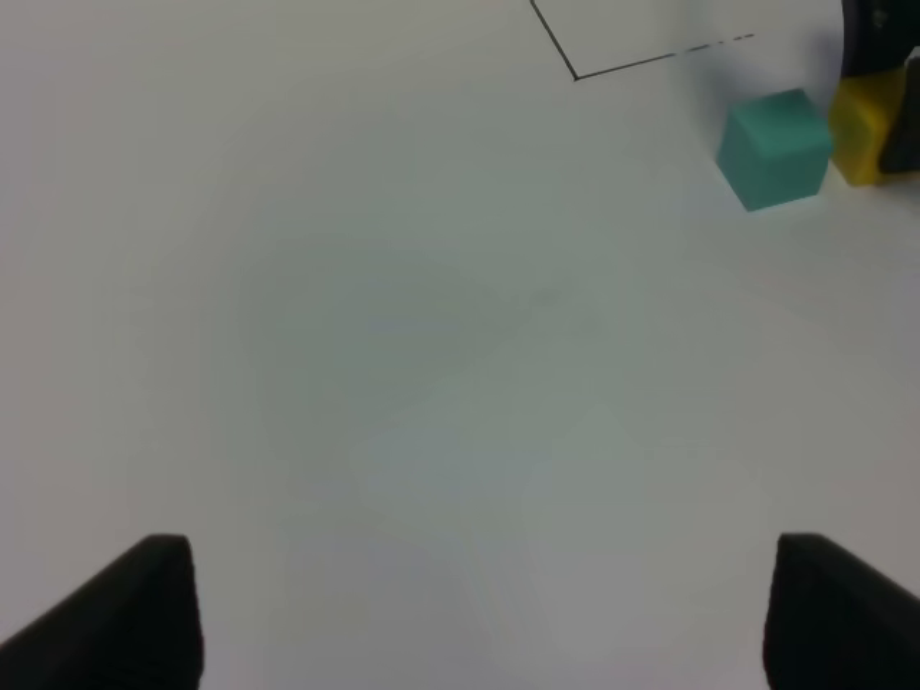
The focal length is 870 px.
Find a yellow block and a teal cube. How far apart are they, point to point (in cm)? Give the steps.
Yellow block: at (867, 101), depth ≈ 44.4 cm
Teal cube: at (778, 144), depth ≈ 44.4 cm
Gap in the image plane ≈ 5.0 cm
Depth gap = 44.4 - 44.4 = 0.0 cm
Distance = √(gap in the image plane² + depth gap²) = √(5.0² + 0.0²) = 5.0 cm
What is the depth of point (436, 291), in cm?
44.7
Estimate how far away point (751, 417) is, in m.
0.395
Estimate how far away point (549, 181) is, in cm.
48.5
